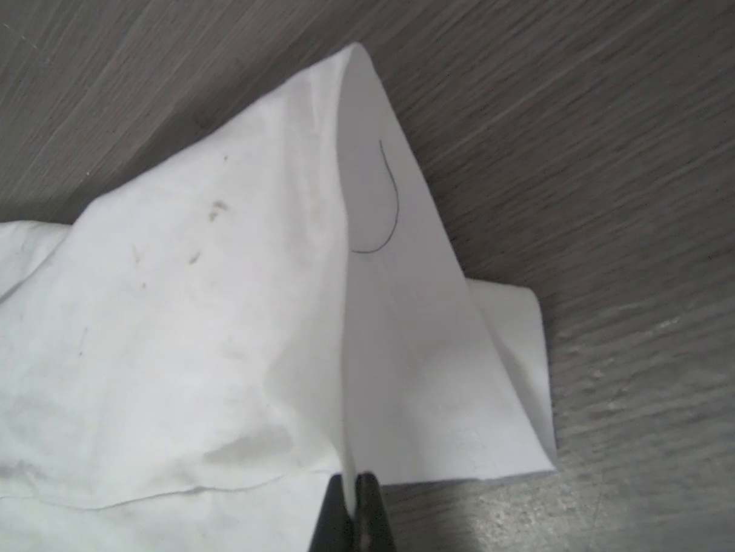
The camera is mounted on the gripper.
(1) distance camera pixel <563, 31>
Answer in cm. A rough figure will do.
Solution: Roughly 11 cm
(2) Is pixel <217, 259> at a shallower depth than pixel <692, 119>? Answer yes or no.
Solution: No
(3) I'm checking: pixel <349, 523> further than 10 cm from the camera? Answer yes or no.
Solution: No
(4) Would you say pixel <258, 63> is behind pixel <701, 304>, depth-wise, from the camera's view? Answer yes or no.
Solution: Yes
